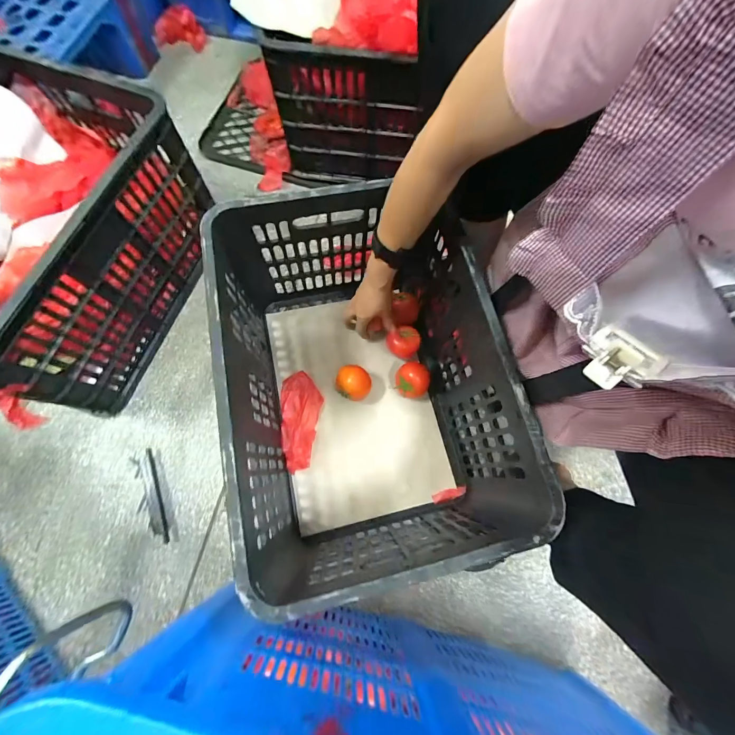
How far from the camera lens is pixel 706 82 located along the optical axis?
0.147 metres

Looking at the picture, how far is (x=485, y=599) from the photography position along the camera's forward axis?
54.3 cm

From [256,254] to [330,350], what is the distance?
0.233 metres

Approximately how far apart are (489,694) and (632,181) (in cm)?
50.8

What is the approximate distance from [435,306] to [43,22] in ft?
3.431

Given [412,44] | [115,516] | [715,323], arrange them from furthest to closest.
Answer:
[115,516] > [412,44] > [715,323]

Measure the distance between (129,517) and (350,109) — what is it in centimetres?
84.4

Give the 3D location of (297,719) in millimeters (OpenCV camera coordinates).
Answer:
(-52, 264, 242)

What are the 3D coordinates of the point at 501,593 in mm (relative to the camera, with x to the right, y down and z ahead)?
(227, 382, 545)

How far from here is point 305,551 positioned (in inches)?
18.39

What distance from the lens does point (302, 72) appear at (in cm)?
56.0

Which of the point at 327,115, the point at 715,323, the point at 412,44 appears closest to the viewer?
the point at 715,323

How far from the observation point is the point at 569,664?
522 mm

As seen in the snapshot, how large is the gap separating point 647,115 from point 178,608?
2.575 ft

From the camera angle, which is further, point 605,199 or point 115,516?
point 115,516

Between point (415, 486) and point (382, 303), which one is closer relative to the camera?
point (382, 303)

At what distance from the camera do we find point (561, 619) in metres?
0.535

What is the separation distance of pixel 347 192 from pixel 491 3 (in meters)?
0.234

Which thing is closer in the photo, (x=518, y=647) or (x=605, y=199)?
(x=605, y=199)

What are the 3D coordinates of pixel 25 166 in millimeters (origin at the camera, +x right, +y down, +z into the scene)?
(-499, -293, 470)

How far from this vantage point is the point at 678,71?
151 mm

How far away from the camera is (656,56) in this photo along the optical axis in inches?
5.95

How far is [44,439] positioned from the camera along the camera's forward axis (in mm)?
593
